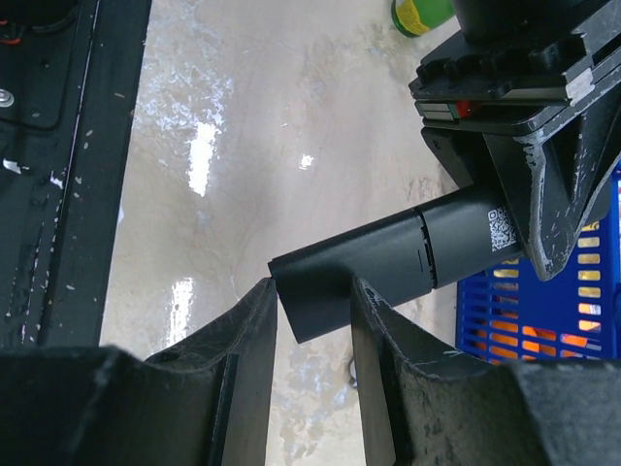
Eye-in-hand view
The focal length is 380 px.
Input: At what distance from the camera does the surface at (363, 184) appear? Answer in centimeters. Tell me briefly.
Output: Roughly 44.9 cm.
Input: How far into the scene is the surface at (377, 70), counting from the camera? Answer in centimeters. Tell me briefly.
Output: I'd estimate 47.4 cm.
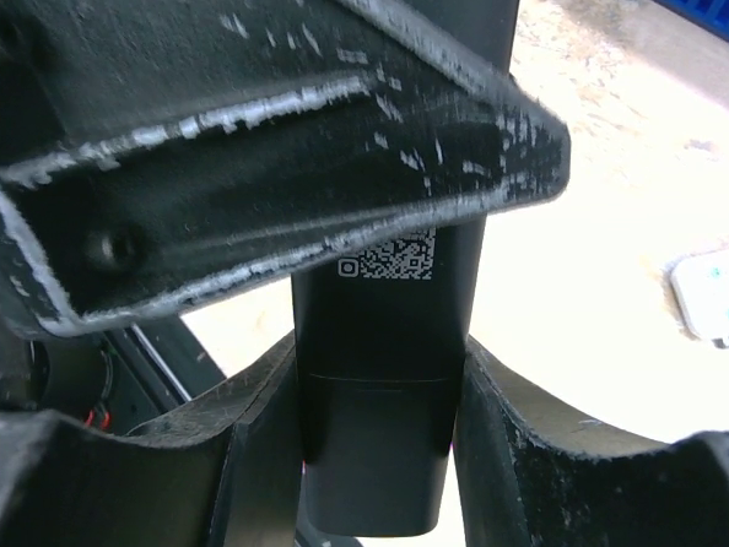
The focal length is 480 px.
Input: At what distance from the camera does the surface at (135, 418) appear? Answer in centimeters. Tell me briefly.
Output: Roughly 37.1 cm.
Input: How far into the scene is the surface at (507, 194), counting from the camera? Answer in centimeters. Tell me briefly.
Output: I'd estimate 7.7 cm.
